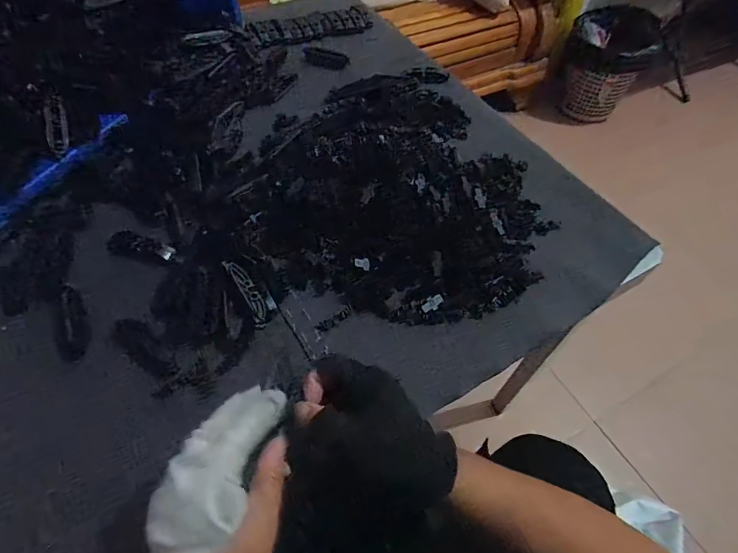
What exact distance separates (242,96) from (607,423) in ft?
2.962

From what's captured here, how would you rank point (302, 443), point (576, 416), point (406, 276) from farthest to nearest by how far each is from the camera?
point (576, 416), point (406, 276), point (302, 443)

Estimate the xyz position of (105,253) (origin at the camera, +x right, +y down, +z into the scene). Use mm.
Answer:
(-287, -25, 469)

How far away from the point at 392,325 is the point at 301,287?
102 millimetres

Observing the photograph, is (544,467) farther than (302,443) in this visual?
Yes

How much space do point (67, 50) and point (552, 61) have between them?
5.061 feet

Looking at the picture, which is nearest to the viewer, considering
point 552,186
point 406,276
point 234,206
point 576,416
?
point 406,276

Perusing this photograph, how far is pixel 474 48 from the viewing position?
1294 mm

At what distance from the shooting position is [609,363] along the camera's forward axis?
2.670 feet

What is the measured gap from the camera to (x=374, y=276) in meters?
0.447

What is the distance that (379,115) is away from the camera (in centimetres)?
57.3

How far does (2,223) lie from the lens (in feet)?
1.540

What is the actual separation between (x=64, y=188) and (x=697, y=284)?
0.810 metres

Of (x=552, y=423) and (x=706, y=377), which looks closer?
(x=706, y=377)

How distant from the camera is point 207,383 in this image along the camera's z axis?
394 mm

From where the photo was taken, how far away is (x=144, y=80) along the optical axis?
1.927 ft

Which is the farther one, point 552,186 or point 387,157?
point 552,186

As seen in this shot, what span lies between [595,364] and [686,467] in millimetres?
227

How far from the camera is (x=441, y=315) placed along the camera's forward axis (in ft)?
1.411

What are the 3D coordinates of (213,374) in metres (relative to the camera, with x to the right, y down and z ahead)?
(-0.144, 0.090, 0.399)

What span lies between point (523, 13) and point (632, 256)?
1.191 m

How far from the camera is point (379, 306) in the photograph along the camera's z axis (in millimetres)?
436

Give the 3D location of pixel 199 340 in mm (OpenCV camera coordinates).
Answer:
(-163, 62, 413)
